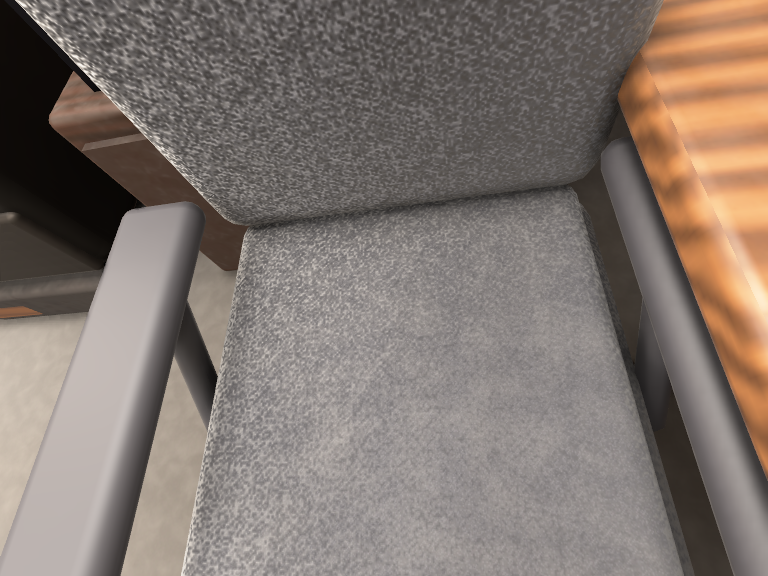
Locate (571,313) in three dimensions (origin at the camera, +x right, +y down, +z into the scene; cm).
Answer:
(18.9, 2.6, 39.0)

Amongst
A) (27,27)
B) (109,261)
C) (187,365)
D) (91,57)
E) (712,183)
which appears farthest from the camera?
(27,27)

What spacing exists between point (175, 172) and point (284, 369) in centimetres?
62.2

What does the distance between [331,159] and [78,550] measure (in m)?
0.389

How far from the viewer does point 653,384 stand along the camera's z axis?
39.6 centimetres

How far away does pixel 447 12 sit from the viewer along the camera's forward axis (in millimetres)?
276

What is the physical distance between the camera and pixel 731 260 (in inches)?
9.04

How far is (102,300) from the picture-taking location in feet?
1.279

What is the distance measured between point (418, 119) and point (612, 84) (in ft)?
0.545

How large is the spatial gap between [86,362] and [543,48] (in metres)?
0.478

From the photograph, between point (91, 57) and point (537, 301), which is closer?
point (91, 57)

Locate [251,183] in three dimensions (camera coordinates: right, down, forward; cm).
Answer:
(-14.9, -11.7, 43.5)

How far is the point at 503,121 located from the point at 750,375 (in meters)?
0.267

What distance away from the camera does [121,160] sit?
0.796m

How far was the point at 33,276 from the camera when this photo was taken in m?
1.164

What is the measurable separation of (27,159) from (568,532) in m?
1.268

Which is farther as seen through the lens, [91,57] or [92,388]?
[92,388]

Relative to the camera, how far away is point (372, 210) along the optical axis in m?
0.500

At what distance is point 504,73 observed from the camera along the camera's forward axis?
1.043 feet

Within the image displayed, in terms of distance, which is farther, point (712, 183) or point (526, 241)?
point (526, 241)

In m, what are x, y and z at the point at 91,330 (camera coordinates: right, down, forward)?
(-0.284, 0.041, 0.376)

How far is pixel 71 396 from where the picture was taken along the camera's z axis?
13.69 inches

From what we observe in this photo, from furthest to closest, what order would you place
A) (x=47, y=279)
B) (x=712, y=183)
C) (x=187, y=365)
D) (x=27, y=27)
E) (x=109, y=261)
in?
(x=47, y=279), (x=27, y=27), (x=187, y=365), (x=109, y=261), (x=712, y=183)
